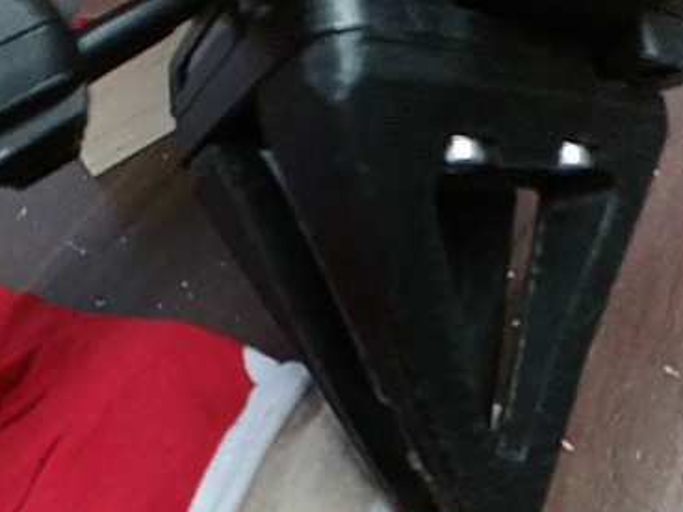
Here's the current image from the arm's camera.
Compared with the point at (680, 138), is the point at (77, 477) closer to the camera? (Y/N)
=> Y
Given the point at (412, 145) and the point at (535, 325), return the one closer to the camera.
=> The point at (412, 145)
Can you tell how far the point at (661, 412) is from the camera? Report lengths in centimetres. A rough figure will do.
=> 12 cm
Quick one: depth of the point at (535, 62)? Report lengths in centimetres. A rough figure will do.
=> 8 cm
